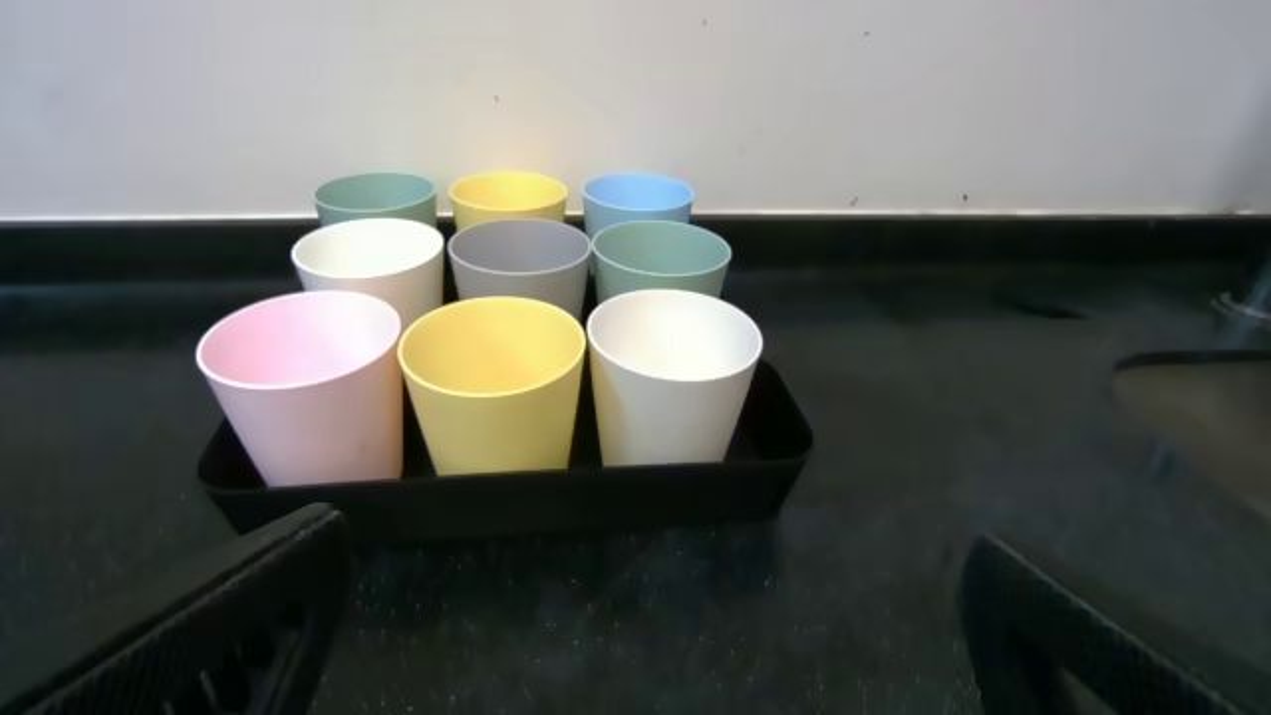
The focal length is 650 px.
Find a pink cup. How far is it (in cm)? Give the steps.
Location: (298, 360)
Edge pixels: (295, 294), (308, 482)
Apparent size = √((308 - 295)² + (482 - 294)²) = 188 px
Real size ≈ 8.1 cm
Distance = focal length × real size / apparent size = 650 × 8.1 / 188 = 28.0 cm
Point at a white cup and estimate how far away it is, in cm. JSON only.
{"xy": [678, 344], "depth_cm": 30.9}
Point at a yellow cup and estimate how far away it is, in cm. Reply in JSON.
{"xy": [491, 350], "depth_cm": 29.4}
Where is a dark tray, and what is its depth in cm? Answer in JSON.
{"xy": [588, 497], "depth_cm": 27.2}
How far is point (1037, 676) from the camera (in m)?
0.073
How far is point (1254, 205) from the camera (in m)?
0.574
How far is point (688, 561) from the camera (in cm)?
28.0
